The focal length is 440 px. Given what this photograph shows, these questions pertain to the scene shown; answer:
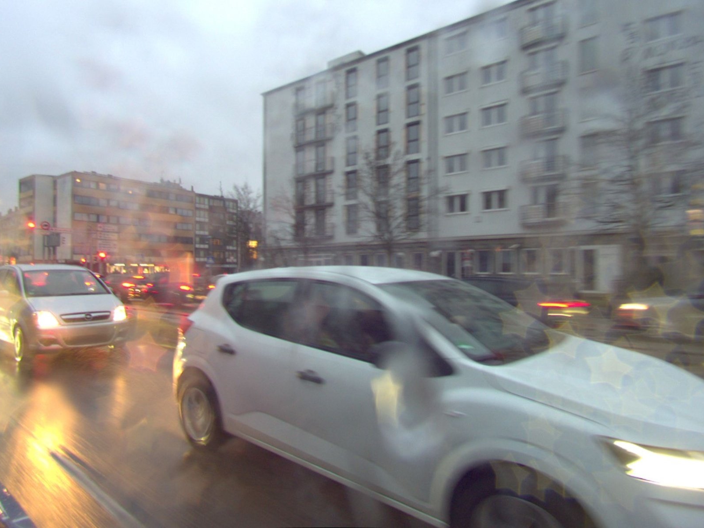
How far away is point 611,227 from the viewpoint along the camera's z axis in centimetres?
2558

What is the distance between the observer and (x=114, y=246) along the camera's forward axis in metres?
42.3

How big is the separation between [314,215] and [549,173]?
19035 mm

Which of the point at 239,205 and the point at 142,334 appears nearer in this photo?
the point at 142,334

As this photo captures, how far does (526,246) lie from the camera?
28179 mm

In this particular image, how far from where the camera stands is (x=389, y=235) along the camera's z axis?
3405 cm

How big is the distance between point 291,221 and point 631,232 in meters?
26.1

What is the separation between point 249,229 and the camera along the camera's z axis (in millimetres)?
45479

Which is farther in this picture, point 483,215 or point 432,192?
point 432,192

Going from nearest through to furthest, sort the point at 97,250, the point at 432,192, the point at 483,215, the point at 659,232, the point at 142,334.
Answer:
the point at 142,334, the point at 659,232, the point at 483,215, the point at 432,192, the point at 97,250

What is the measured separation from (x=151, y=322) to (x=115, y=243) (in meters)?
35.8

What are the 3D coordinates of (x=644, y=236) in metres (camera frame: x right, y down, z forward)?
(12.91, -1.17, 19.96)

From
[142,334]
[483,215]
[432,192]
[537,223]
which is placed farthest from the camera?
[432,192]

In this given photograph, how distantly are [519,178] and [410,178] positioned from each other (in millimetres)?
7858

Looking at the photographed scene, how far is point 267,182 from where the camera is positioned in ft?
138

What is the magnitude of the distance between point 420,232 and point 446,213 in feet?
7.48

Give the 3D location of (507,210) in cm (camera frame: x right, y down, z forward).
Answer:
(1006, -341, 2894)

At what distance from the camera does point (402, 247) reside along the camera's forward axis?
110ft

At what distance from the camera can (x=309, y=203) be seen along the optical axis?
39014mm

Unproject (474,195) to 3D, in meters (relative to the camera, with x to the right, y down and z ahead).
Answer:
(8.34, -4.52, 30.24)

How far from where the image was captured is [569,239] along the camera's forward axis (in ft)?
88.0

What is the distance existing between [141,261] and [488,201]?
105ft

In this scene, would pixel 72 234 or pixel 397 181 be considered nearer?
pixel 397 181
